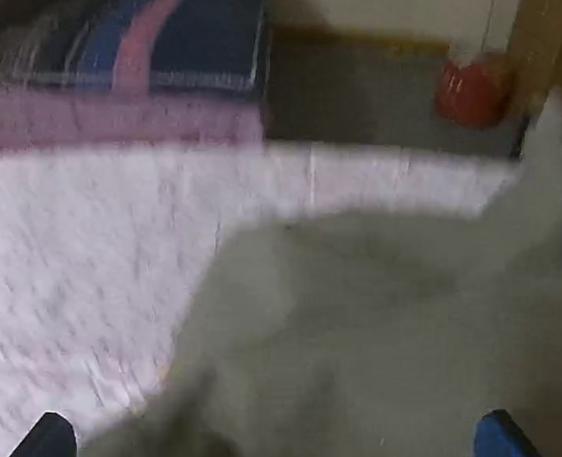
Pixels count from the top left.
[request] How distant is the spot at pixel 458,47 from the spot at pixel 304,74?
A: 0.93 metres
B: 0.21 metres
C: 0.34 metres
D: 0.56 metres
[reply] A: 0.93 metres
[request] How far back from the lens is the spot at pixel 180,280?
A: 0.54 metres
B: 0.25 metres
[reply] B: 0.25 metres
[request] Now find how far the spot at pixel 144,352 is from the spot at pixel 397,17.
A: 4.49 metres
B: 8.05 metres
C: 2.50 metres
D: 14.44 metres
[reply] C: 2.50 metres
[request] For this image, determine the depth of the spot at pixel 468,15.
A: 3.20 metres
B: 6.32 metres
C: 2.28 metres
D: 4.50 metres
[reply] C: 2.28 metres
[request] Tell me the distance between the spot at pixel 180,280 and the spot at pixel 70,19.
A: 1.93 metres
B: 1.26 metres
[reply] B: 1.26 metres
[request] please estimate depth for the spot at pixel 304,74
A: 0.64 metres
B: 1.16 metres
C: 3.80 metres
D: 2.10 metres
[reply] D: 2.10 metres
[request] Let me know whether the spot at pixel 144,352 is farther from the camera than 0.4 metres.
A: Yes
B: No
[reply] B: No
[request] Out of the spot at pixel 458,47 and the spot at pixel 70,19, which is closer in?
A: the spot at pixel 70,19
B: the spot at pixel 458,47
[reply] A: the spot at pixel 70,19
